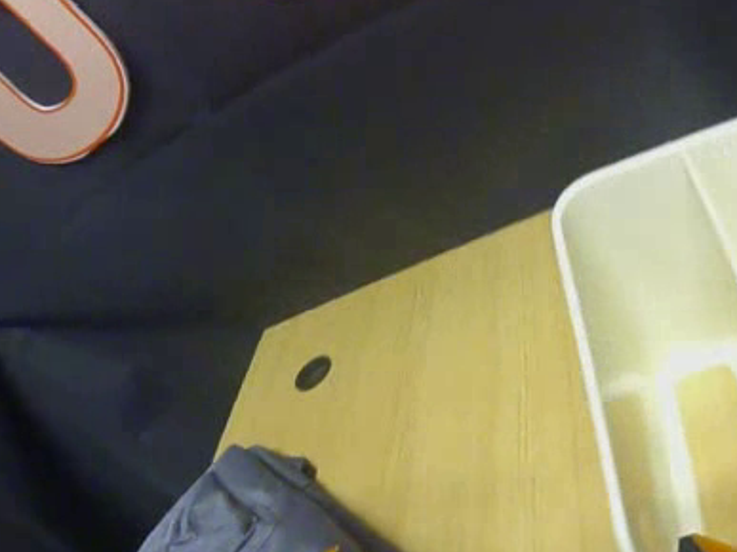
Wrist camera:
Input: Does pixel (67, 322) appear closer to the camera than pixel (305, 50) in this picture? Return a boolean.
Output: false
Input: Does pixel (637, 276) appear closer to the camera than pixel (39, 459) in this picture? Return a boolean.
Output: true
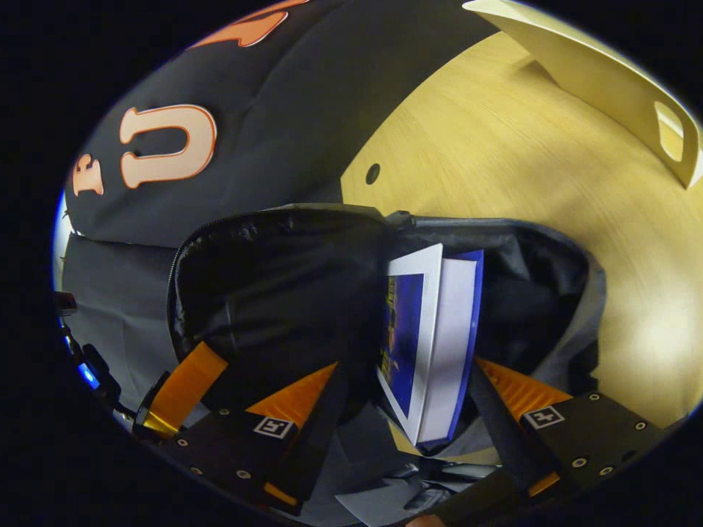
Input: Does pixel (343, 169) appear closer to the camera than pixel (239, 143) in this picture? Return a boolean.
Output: false
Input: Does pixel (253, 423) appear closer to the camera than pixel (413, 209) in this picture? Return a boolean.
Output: true
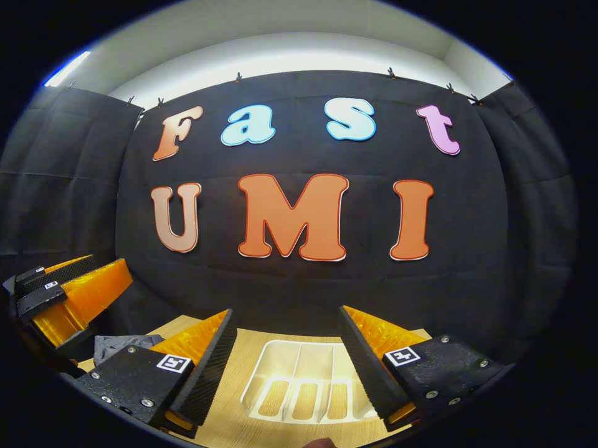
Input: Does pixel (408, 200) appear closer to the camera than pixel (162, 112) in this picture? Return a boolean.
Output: true
